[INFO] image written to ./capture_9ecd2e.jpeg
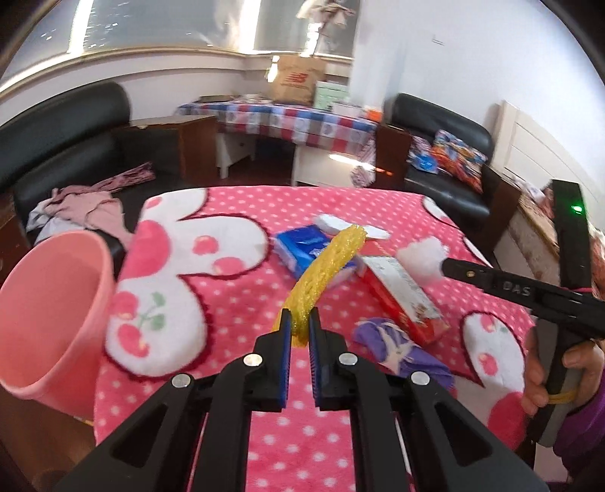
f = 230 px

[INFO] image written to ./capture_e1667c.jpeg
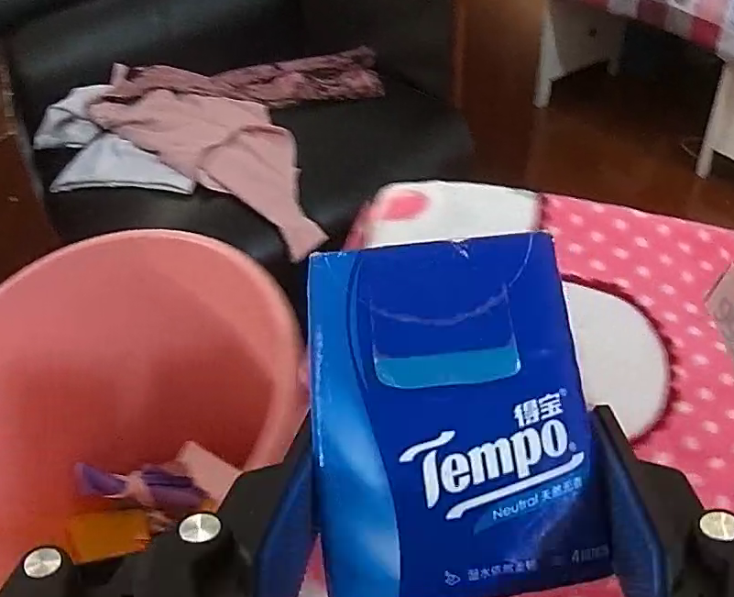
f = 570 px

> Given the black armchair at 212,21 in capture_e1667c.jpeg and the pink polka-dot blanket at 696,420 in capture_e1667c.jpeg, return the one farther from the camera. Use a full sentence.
From the camera's viewpoint, the farther of the black armchair at 212,21 in capture_e1667c.jpeg and the pink polka-dot blanket at 696,420 in capture_e1667c.jpeg is the black armchair.
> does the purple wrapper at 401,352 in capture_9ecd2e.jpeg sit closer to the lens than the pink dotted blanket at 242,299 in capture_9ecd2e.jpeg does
yes
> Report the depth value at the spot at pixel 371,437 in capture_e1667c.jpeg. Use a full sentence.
In camera coordinates, the spot at pixel 371,437 in capture_e1667c.jpeg has a depth of 0.100 m.
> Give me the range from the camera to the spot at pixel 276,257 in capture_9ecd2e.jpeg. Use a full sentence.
The depth of the spot at pixel 276,257 in capture_9ecd2e.jpeg is 0.256 m.
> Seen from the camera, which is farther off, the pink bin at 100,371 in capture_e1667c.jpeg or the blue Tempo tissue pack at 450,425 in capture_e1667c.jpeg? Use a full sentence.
Of the two, the pink bin at 100,371 in capture_e1667c.jpeg and the blue Tempo tissue pack at 450,425 in capture_e1667c.jpeg, the farther is the pink bin.
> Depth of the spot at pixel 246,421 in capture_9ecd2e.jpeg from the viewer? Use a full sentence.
The spot at pixel 246,421 in capture_9ecd2e.jpeg has a depth from the camera of 0.054 m.
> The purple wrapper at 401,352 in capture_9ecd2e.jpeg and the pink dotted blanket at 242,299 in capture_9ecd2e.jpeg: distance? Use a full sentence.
The vector from the purple wrapper at 401,352 in capture_9ecd2e.jpeg to the pink dotted blanket at 242,299 in capture_9ecd2e.jpeg has a length of 0.146 m.
